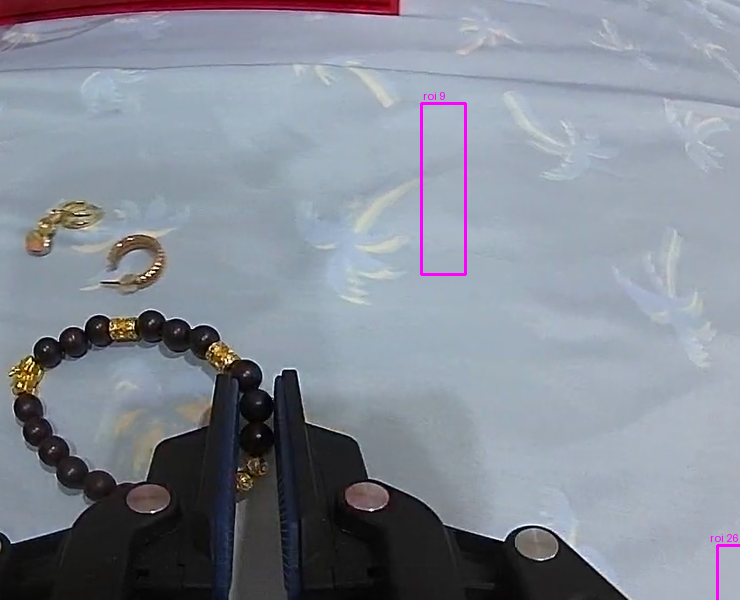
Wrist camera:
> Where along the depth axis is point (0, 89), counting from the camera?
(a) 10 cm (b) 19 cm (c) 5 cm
(b) 19 cm
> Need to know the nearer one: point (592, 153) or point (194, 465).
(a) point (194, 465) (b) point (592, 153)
(a) point (194, 465)
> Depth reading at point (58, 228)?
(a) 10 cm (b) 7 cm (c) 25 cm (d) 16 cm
(d) 16 cm
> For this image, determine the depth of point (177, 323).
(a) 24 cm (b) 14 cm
(b) 14 cm
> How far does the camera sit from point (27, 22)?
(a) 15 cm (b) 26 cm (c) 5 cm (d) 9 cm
(b) 26 cm
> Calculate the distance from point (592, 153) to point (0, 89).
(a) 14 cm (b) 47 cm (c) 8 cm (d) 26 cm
(d) 26 cm
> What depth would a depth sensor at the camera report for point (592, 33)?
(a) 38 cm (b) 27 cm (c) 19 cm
(b) 27 cm
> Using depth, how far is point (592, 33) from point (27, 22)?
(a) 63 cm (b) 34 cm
(b) 34 cm
